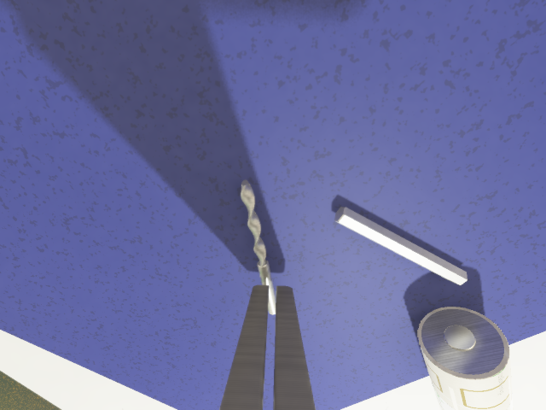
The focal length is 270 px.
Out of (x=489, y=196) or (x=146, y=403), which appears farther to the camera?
(x=146, y=403)

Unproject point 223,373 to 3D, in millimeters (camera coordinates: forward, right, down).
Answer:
(169, -31, 107)

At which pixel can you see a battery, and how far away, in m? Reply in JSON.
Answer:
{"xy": [466, 360], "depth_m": 0.110}

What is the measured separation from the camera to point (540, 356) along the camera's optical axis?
0.150 meters

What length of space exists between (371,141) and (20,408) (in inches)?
115.91

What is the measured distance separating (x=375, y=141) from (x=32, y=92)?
0.380 ft

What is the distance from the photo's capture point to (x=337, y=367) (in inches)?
6.33

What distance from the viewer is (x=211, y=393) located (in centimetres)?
18.2

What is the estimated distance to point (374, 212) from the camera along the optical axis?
4.16 inches

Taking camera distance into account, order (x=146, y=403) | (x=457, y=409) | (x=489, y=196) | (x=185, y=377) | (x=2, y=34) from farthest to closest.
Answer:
(x=146, y=403) > (x=185, y=377) > (x=457, y=409) > (x=489, y=196) > (x=2, y=34)

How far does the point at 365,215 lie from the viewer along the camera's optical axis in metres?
0.107

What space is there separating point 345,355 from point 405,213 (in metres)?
0.098

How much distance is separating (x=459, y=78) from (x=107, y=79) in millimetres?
110

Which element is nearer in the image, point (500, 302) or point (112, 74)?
point (112, 74)

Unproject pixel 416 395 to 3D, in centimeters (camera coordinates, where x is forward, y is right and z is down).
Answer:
(17.6, 9.5, 12.6)

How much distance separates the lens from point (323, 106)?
8.6 centimetres

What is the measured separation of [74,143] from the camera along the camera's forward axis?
0.315ft

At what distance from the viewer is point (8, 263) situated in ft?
0.419
